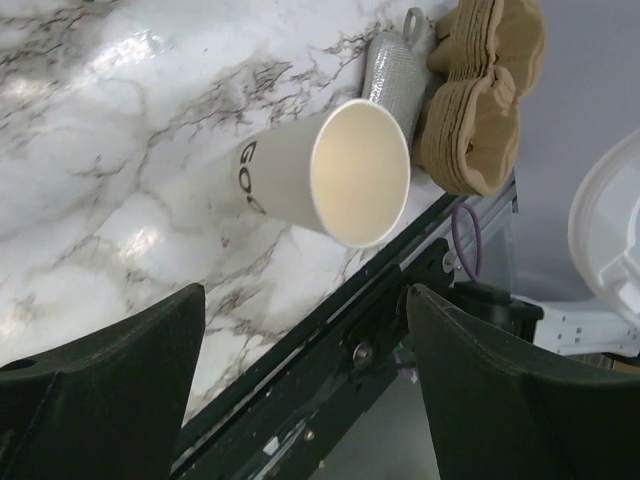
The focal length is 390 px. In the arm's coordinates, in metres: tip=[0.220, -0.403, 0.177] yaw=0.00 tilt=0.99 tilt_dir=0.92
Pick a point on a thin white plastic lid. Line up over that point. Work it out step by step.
Thin white plastic lid: at (603, 217)
Spot straight below the gripper: (152, 247)
Error right in the image ≈ 0.072 m
Error up in the image ≈ 0.030 m
Image right, in the arm's axes = (cos(yaw), sin(yaw)) = (cos(0.00), sin(0.00)) = (1.000, 0.000)
Image up, in the arm's axes = (-sin(yaw), cos(yaw)) = (0.000, 1.000)
Move = error right · image right + error up · image up = 0.072 · (1.000, 0.000) + 0.030 · (0.000, 1.000) = (0.072, 0.030) m
New position = tip + move = (0.220, -0.403) + (0.072, 0.030) = (0.292, -0.373) m
Distance to move = √(0.072² + 0.030²) = 0.078 m
Lined up before moving (within 0.02 m)? 0.078 ≥ 0.02, so no
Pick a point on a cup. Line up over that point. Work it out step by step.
Cup: at (330, 174)
Spot straight below the gripper: (152, 247)
Error right in the image ≈ 0.091 m
Error up in the image ≈ 0.049 m
Image right, in the arm's axes = (cos(yaw), sin(yaw)) = (cos(0.00), sin(0.00)) = (1.000, 0.000)
Image up, in the arm's axes = (-sin(yaw), cos(yaw)) = (0.000, 1.000)
Move = error right · image right + error up · image up = 0.091 · (1.000, 0.000) + 0.049 · (0.000, 1.000) = (0.091, 0.049) m
New position = tip + move = (0.220, -0.403) + (0.091, 0.049) = (0.311, -0.354) m
Distance to move = √(0.091² + 0.049²) = 0.103 m
Lined up before moving (within 0.02 m)? 0.103 ≥ 0.02, so no
